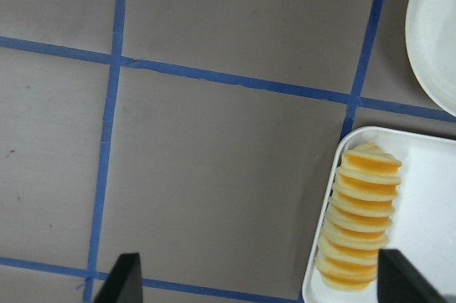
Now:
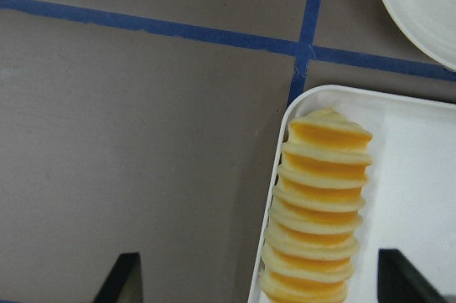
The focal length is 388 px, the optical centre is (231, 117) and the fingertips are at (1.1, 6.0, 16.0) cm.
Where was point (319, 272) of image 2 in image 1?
[361, 258]
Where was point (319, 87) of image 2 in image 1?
[365, 128]
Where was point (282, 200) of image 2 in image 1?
[336, 207]
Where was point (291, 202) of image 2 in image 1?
[344, 209]
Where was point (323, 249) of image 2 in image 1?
[365, 242]
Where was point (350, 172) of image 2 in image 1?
[386, 189]
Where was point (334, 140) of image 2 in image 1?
[377, 167]
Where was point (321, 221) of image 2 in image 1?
[365, 223]
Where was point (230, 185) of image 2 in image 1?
[295, 195]
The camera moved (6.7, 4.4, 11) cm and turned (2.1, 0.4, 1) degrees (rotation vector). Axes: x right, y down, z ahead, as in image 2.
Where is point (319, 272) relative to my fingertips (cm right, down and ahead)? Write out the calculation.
In image 1: (361, 258)
Lens distortion: small
With the camera's turn undone = (361, 258) rotated by (-2.1, -0.4, -1) degrees = (362, 272)
Disparity in x = 362 - 319 = 43 px
Pixels from centre = 362 - 231 = 131 px
Depth = (focal length * move right - pixels from centre * move ahead) / disparity = (388 * 6.7 - 131 * 11) / 43 = (2599.6 - 1441) / 43 = 1158.6 / 43 = 26.9 cm
Right of the camera = (x - centre x) * depth / focal length = (319 - 231) * 26.9 / 388 = 6.1 cm
Down from the camera = (y - centre y) * depth / focal length = (272 - 117) * 26.9 / 388 = 10.7 cm
From the fingertips = (right, down, depth) - fingertips = (6.1, 10.7, 26.9) - (1.1, 6.0, 16.0) = (5.0, 4.7, 10.9) cm
Between the fingers? no
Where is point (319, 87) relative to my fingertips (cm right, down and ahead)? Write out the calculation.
In image 1: (365, 128)
Lens distortion: small
With the camera's turn undone = (365, 128) rotated by (-2.1, -0.4, -1) degrees = (362, 140)
Disparity in y = 140 - 87 = 53 px
Pixels from centre = 140 - 117 = 23 px
Depth = (focal length * move down - pixels from centre * move ahead) / disparity = (388 * 4.4 - 23 * 11) / 53 = (1707.2 - 253) / 53 = 1454.2 / 53 = 27.4 cm
Right of the camera = (x - centre x) * depth / focal length = (319 - 231) * 27.4 / 388 = 6.2 cm
Down from the camera = (y - centre y) * depth / focal length = (87 - 117) * 27.4 / 388 = -2.1 cm
From the fingertips = (right, down, depth) - fingertips = (6.2, -2.1, 27.4) - (1.1, 6.0, 16.0) = (5.1, -8.1, 11.4) cm
Between the fingers? no
